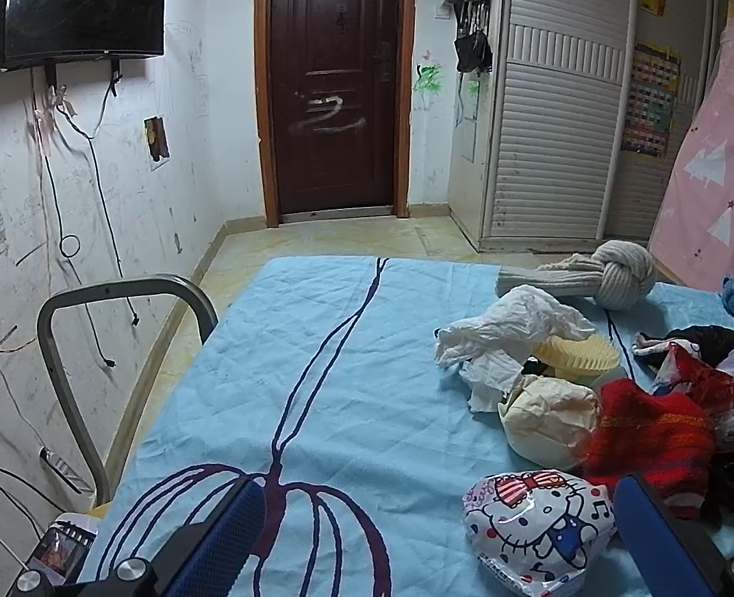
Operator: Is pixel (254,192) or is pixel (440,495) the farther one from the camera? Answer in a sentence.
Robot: My answer is pixel (254,192).
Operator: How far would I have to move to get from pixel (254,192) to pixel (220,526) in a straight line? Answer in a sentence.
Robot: It comes to 2.64m.
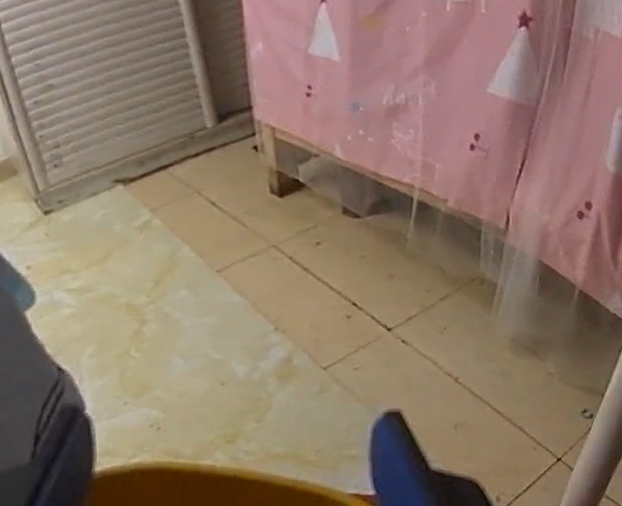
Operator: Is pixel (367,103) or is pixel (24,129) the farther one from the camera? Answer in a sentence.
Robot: My answer is pixel (24,129).
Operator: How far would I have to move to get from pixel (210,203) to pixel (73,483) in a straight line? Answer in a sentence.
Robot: It comes to 1.90m.
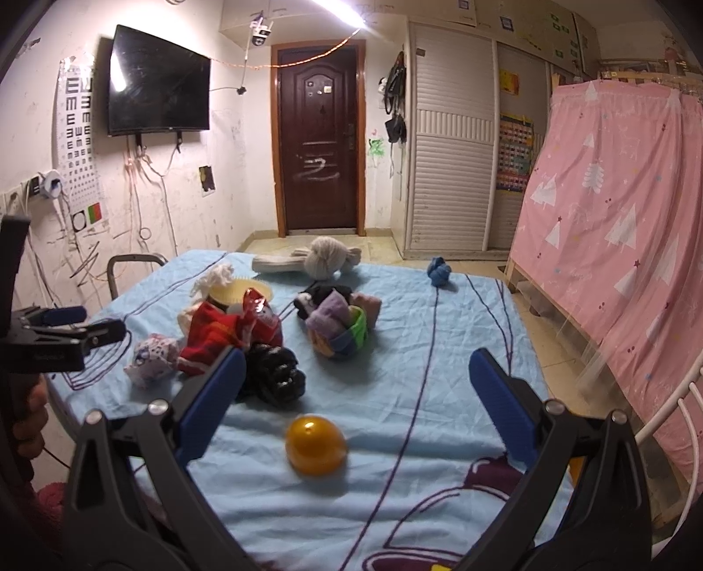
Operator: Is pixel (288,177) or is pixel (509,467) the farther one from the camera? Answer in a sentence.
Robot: My answer is pixel (288,177).
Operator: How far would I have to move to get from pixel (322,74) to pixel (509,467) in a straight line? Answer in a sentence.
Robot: It comes to 2.90m.
